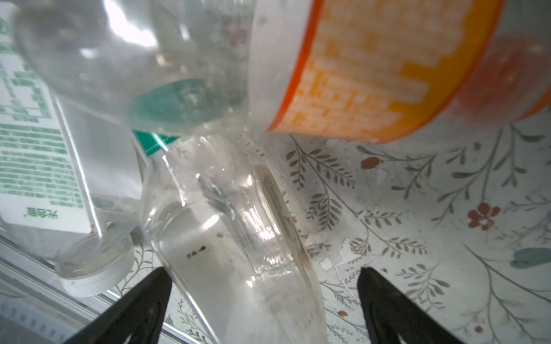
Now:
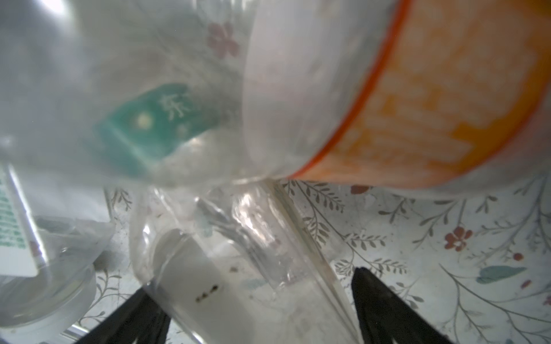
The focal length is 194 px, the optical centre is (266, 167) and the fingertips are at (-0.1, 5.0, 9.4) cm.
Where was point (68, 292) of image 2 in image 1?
[111, 257]
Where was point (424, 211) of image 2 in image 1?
[442, 185]
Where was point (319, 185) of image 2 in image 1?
[329, 160]
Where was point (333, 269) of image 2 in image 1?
[347, 249]
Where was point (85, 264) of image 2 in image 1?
[125, 234]
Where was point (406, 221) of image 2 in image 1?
[422, 196]
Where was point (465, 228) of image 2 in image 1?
[490, 204]
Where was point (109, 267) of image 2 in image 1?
[144, 242]
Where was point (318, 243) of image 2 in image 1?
[331, 220]
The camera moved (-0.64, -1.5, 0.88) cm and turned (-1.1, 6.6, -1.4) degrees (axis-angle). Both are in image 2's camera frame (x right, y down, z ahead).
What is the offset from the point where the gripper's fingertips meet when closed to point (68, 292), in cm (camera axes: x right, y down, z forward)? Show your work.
Same point in image 1: (111, 257)
Lens distortion: small
Without the rotation = (111, 257) rotated by (1.1, -6.6, 1.4) degrees = (70, 258)
Parallax in y = 258 − 292 = -34 px
Pixels from centre = 258 − 167 = 91 px
Depth = (focal length × move down − pixels from centre × move ahead) / parallax = (194 × (-1.5) − 91 × 0.88) / (-34) = (-291 − 80.08) / (-34) = -371.08 / (-34) = 10.9 cm
Right of the camera ≈ -11.2 cm
Down from the camera ≈ 6.6 cm
Offset = (right, down, depth) − fingertips = (-11.2, 6.6, 10.9) − (-0.1, 5.0, 9.4) = (-11.1, 1.6, 1.5) cm
Between the fingers? no
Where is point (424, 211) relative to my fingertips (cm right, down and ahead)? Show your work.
Same point in image 1: (442, 185)
Lens distortion: small, but non-square pixels can throw off triangulation
Estimated depth ≈ 12.0 cm
Right of the camera ≈ 9.9 cm
Down from the camera ≈ 2.5 cm
Offset = (right, down, depth) − fingertips = (9.9, 2.5, 12.0) − (-0.1, 5.0, 9.4) = (10.0, -2.5, 2.6) cm
Between the fingers? no
